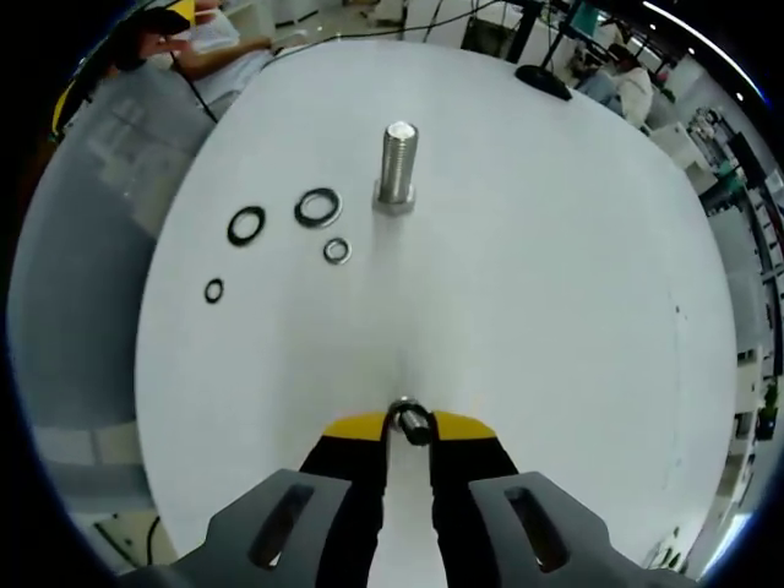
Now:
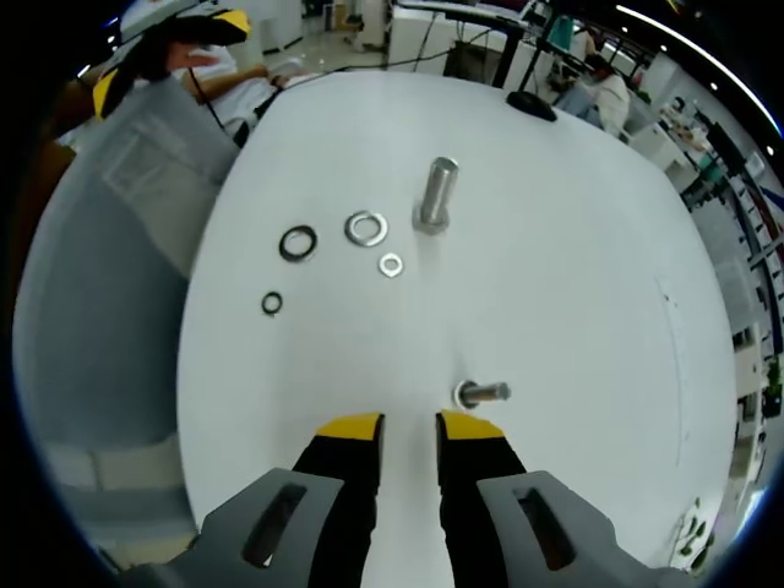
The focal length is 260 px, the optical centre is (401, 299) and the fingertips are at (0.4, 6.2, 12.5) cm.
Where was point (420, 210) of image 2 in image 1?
[380, 186]
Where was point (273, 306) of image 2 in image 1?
[215, 294]
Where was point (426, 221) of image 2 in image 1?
[387, 199]
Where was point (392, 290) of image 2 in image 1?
[340, 277]
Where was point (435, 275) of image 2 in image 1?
[393, 260]
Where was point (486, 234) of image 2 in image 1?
[465, 218]
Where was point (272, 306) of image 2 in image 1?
[214, 294]
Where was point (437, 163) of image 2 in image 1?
[390, 130]
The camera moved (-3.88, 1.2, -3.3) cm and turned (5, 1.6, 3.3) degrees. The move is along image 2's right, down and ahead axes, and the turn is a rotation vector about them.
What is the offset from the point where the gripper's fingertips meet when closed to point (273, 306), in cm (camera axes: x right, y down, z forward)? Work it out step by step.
In image 1: (215, 294)
Lens distortion: too large to triangulate
Depth by eye: about 17.8 cm
Right of the camera: about -9.5 cm
Down from the camera: about 0.6 cm
From the fingertips = (right, down, depth) - fingertips = (-9.5, 0.6, 17.8) - (0.4, 6.2, 12.5) = (-9.9, -5.6, 5.3) cm
If I closed now, would that point be between the fingertips? no
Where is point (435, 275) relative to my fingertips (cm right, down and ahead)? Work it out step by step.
In image 1: (393, 260)
Lens distortion: small
Without the rotation = (393, 260) rotated by (-5, -1.6, -3.3) degrees = (384, 284)
Parallax in x = 384 - 435 = -51 px
Pixels from centre = 384 - 401 = -17 px
Depth = (focal length * move right - pixels from centre * move ahead) / parallax = (260 * (-3.88) - (-17) * (-3.3)) / (-51) = (-1008.8 - 56.1) / (-51) = -1064.9 / (-51) = 20.9 cm
Right of the camera = (x - centre x) * depth / focal length = (435 - 401) * 20.9 / 260 = 2.7 cm
Down from the camera = (y - centre y) * depth / focal length = (275 - 299) * 20.9 / 260 = -1.9 cm
From the fingertips = (right, down, depth) - fingertips = (2.7, -1.9, 20.9) - (0.4, 6.2, 12.5) = (2.3, -8.1, 8.4) cm
If I closed now, would that point be between the fingertips? no
